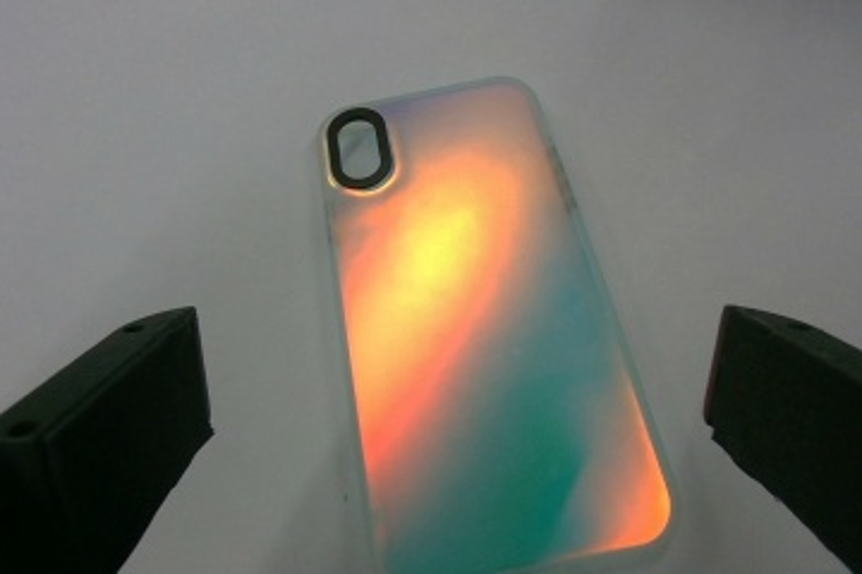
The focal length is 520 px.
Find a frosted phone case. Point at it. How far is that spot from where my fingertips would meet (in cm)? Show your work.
Where the fingertips would meet: at (458, 321), depth ≈ 11.4 cm
Frosted phone case: at (518, 484), depth ≈ 13.5 cm
Ahead = object depth − fingertip depth = 13.5 − 11.4 = 2.1 cm
Right of the fingertips ≈ 1.7 cm
Down from the fingertips ≈ 4.4 cm
Total distance = √(ahead² + right² + down²) = √(2.1² + 1.7² + 4.4²) = 5.2 cm
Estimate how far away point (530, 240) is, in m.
0.164
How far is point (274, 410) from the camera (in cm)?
14.8
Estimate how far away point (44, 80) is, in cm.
21.2
